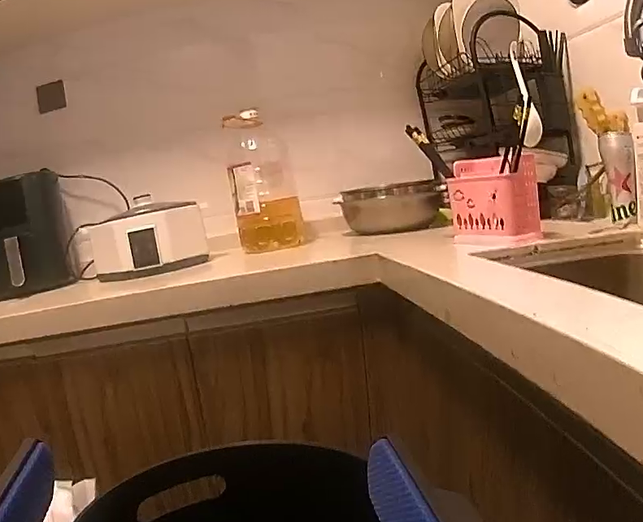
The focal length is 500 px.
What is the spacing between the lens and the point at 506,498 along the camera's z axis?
0.444 meters

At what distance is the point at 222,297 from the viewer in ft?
2.624

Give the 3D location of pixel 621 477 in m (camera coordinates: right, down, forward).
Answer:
(0.203, 0.127, 0.262)

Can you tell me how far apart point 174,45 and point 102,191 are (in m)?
0.464

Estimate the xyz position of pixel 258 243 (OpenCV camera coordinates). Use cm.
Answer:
(-14.4, -4.0, 114.6)

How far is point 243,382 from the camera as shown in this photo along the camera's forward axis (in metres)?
0.833

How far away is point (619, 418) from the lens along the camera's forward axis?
0.765 ft

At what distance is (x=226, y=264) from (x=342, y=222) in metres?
0.499

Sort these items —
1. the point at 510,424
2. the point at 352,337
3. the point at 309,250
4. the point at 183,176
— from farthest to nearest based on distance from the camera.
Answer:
the point at 183,176
the point at 309,250
the point at 352,337
the point at 510,424

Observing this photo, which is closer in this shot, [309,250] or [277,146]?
[309,250]

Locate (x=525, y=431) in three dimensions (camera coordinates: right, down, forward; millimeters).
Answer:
(189, 143, 406)

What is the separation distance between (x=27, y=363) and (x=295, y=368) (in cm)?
48.5

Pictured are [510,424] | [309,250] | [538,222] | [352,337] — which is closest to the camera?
[510,424]

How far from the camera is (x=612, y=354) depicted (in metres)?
0.245

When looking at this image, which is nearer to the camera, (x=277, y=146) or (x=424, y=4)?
(x=277, y=146)

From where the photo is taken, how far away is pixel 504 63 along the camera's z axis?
100.8 centimetres

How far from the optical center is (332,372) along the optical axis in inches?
33.58

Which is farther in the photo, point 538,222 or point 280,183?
point 280,183

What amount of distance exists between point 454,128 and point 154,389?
99.9 cm

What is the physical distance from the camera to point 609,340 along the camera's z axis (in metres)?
0.270

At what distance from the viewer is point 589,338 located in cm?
27.6

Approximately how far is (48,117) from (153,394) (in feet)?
3.010

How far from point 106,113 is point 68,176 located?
0.676 ft
